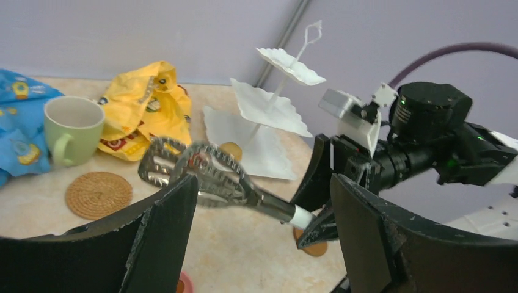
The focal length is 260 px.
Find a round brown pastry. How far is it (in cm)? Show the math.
Location: (236, 149)
Edge pixels: (224, 143), (242, 156)
Span in pixels = sqrt((242 - 224)^2 + (156 - 143)^2) = 22 px
True span: about 5.4 cm
Distance = focal length * true span / span in pixels = 260 * 5.4 / 22 = 63.8 cm
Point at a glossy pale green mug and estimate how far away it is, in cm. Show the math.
Location: (74, 114)
Edge pixels: (74, 96), (74, 165)
Span in pixels = 165 - 96 = 69 px
True span: about 11.8 cm
Distance = focal length * true span / span in pixels = 260 * 11.8 / 69 = 44.5 cm
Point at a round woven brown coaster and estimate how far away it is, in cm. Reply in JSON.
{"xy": [99, 191], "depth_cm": 44.8}
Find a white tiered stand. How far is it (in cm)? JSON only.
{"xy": [267, 109], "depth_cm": 66.9}
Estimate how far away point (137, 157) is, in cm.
52.5
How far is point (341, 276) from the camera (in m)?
0.571
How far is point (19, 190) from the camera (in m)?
0.395
